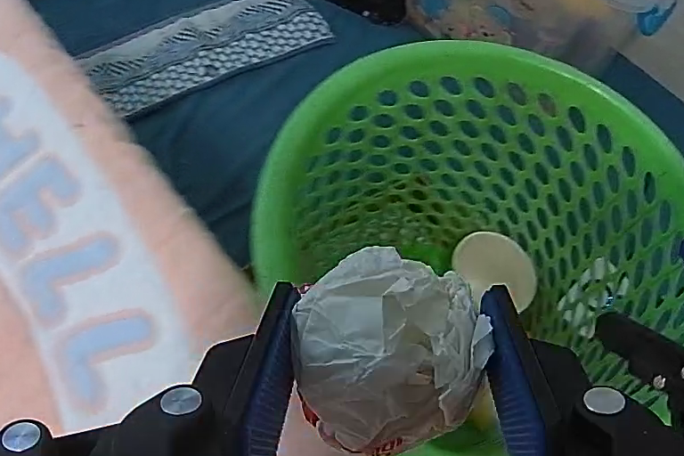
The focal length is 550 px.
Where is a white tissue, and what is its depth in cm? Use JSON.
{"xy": [390, 337], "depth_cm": 10.0}
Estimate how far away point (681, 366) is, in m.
0.164
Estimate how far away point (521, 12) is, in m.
0.651
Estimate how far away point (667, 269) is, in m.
0.315
